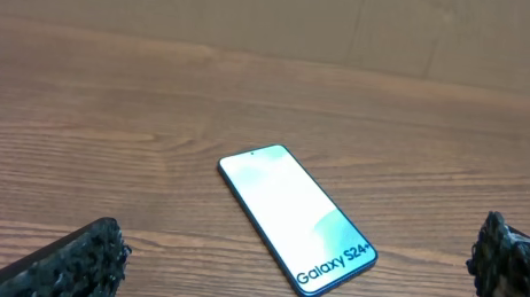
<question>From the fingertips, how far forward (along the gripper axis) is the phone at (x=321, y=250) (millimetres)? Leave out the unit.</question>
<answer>140</answer>
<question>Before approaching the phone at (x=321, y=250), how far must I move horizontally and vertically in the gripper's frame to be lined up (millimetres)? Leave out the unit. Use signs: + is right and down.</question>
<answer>[13, 155]</answer>
